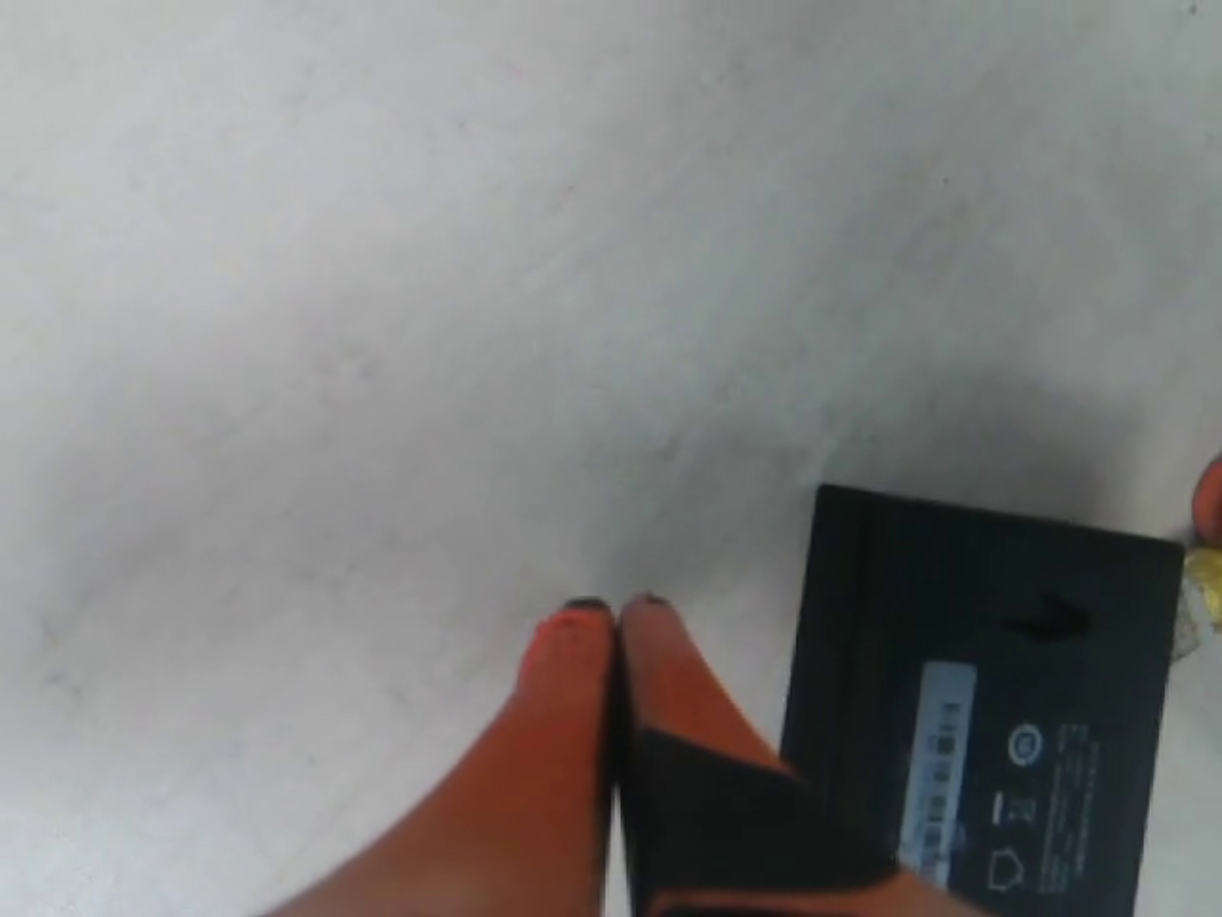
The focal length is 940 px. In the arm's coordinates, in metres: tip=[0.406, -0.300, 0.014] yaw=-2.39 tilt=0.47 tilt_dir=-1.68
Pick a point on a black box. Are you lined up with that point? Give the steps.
Black box: at (982, 658)
Where the gripper would land: (575, 628)
Error right in the image ≈ 0.050 m
Error up in the image ≈ -0.002 m
Image right, in the arm's axes = (cos(yaw), sin(yaw)) = (cos(-2.39), sin(-2.39)) = (-0.731, -0.683)
Image up, in the arm's axes = (-sin(yaw), cos(yaw)) = (0.683, -0.731)
Move = error right · image right + error up · image up = 0.050 · (-0.731, -0.683) + (-0.002) · (0.683, -0.731) = (-0.038, -0.033) m
Target = tip + move = (0.406, -0.300) + (-0.038, -0.033) = (0.368, -0.333) m
Distance to move = √((-0.038)² + (-0.033)²) = 0.050 m
Lined up (within 0.02 m)? 0.050 ≥ 0.02, so no
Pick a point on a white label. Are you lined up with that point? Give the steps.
White label: at (948, 682)
Where the gripper would land: (575, 628)
Error right in the image ≈ 0.045 m
Error up in the image ≈ -0.005 m
Image right, in the arm's axes = (cos(yaw), sin(yaw)) = (cos(-2.39), sin(-2.39)) = (-0.731, -0.683)
Image up, in the arm's axes = (-sin(yaw), cos(yaw)) = (0.683, -0.731)
Move = error right · image right + error up · image up = 0.045 · (-0.731, -0.683) + (-0.005) · (0.683, -0.731) = (-0.036, -0.027) m
Target = tip + move = (0.406, -0.300) + (-0.036, -0.027) = (0.370, -0.327) m
Distance to move = √((-0.036)² + (-0.027)²) = 0.045 m
Lined up (within 0.02 m)? 0.045 ≥ 0.02, so no
